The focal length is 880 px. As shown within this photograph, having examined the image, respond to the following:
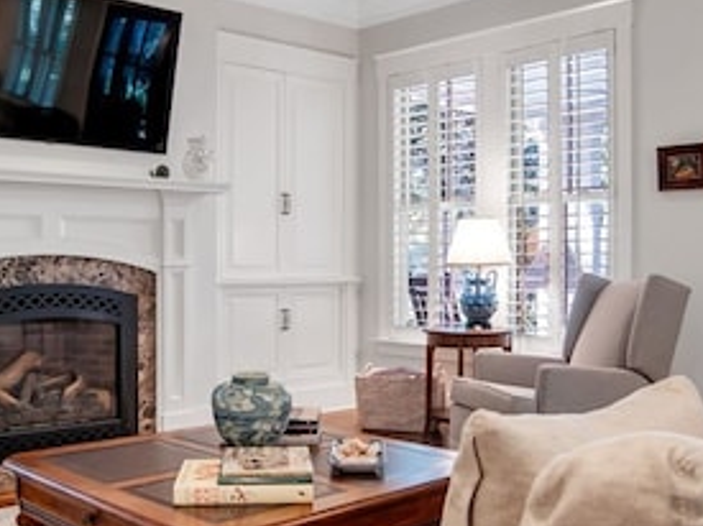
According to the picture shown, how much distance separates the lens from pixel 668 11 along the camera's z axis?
4.61m

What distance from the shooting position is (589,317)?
170 inches

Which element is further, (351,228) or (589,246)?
(351,228)

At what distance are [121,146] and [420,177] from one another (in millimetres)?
2123

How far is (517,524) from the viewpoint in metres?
0.87

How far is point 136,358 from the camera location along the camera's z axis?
189 inches

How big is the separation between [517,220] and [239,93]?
194cm

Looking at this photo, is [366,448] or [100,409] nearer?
[366,448]

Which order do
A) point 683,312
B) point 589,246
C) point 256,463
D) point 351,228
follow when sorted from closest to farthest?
point 256,463
point 683,312
point 589,246
point 351,228

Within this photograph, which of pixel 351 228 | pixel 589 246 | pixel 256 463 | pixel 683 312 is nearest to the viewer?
pixel 256 463

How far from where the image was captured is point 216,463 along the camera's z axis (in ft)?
7.40

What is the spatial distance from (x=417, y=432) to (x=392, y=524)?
3.00m

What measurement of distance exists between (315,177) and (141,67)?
1.68 metres

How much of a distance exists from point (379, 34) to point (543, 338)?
2.44 m

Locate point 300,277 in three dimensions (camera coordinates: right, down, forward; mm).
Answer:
(-352, 91, 5922)

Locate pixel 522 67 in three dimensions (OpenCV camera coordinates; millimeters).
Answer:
(1031, -1188, 5317)

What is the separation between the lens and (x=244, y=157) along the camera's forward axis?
5.64 m

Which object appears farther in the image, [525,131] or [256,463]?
[525,131]

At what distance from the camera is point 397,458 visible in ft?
8.44

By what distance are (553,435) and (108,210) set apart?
4076mm

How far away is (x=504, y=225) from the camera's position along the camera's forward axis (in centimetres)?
541

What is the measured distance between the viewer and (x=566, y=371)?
3846 mm

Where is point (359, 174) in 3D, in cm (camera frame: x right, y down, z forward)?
(5, -64, 629)
